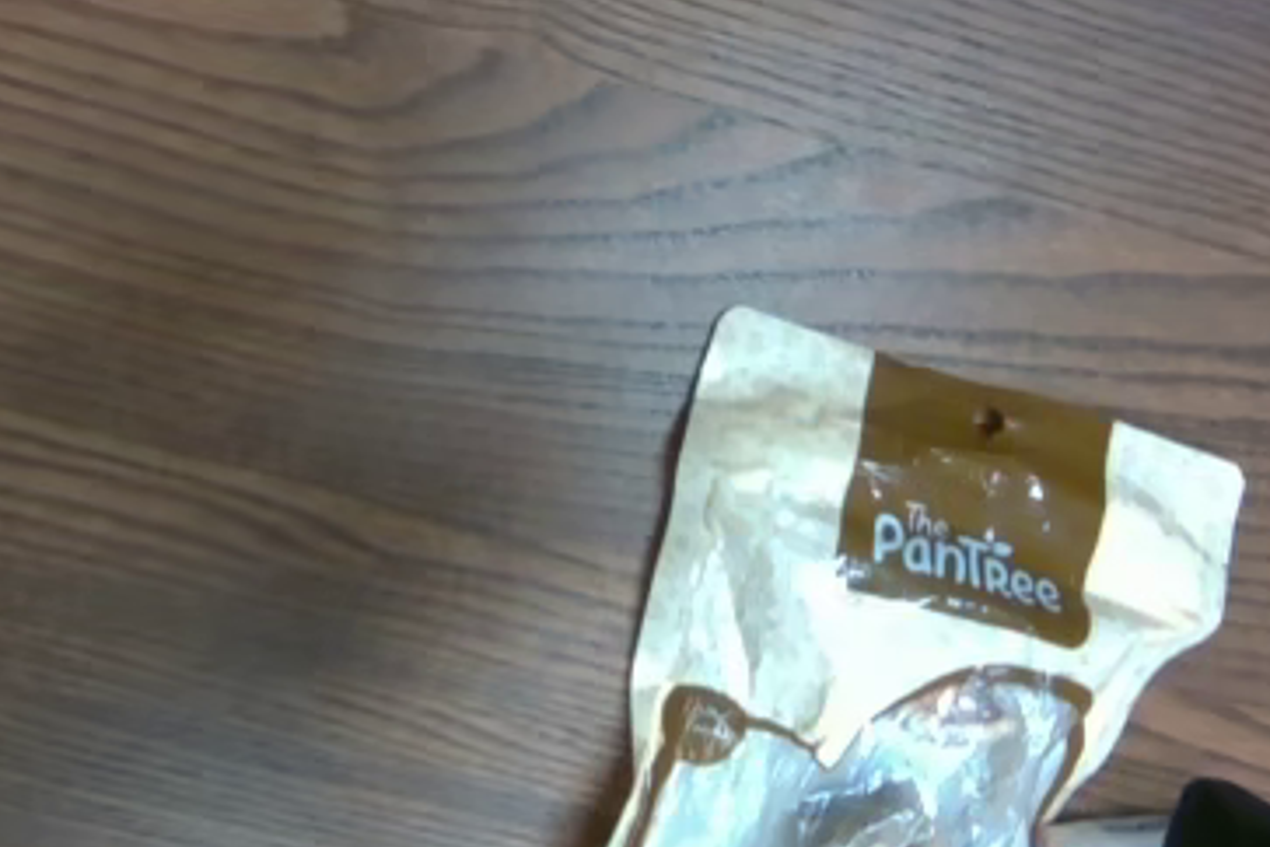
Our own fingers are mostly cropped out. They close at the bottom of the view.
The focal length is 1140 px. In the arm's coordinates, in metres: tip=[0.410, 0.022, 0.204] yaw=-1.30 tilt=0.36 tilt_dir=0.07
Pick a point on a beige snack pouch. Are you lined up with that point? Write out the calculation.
Beige snack pouch: at (946, 554)
Spot straight below the gripper: (485, 487)
Error right in the image ≈ 0.117 m
Error up in the image ≈ -0.014 m
Image right, in the arm's axes = (cos(yaw), sin(yaw)) = (cos(-1.30), sin(-1.30)) = (0.267, -0.964)
Image up, in the arm's axes = (-sin(yaw), cos(yaw)) = (0.964, 0.267)
Move = error right × image right + error up × image up = 0.117 × (0.267, -0.964) + (-0.014) × (0.964, 0.267) = (0.018, -0.117) m
Target = tip + move = (0.410, 0.022) + (0.018, -0.117) = (0.428, -0.095) m
Length of the move = √(0.018² + (-0.117)²) = 0.118 m
Lined up (within 0.02 m)? 0.118 ≥ 0.02, so no
